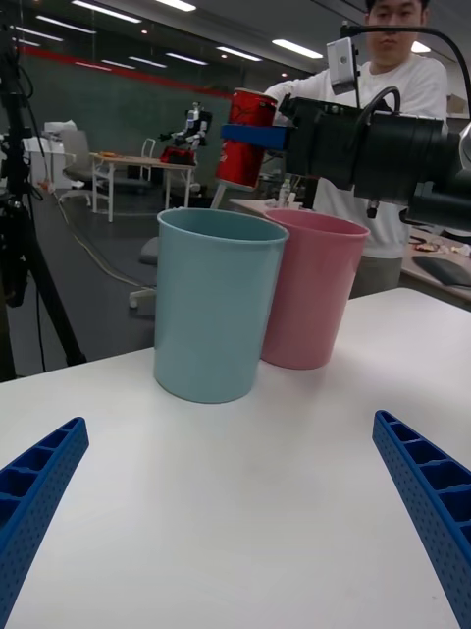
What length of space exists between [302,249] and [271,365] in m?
0.175

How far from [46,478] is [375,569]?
0.297 meters

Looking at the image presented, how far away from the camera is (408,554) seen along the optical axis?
322 mm

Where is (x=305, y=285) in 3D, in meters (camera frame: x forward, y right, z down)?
(0.495, 0.092, -0.040)

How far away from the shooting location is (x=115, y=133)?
16.392 feet

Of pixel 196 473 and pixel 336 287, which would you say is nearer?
pixel 196 473

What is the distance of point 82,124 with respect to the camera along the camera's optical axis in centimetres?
480.3

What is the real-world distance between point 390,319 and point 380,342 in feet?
0.427

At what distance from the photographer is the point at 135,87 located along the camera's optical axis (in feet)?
16.355

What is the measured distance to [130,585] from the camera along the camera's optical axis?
0.262 metres

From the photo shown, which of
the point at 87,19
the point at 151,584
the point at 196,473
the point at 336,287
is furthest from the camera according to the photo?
the point at 87,19

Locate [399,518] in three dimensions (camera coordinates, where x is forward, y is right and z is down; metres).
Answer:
(0.353, 0.153, 0.186)

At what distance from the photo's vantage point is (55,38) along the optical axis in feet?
14.447

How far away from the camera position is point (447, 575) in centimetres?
10.3

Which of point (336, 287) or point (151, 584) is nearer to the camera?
point (151, 584)

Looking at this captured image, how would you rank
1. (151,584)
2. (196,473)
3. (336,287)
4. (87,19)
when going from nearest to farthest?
(151,584) < (196,473) < (336,287) < (87,19)

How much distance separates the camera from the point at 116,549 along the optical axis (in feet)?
0.922

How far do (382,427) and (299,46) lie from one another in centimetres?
609.6

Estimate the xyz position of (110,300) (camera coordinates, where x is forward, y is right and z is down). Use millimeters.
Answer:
(2498, -802, -106)

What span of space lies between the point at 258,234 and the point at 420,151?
0.202 meters

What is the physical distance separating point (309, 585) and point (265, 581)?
0.034 metres

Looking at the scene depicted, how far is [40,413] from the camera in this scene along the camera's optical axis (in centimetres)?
39.1
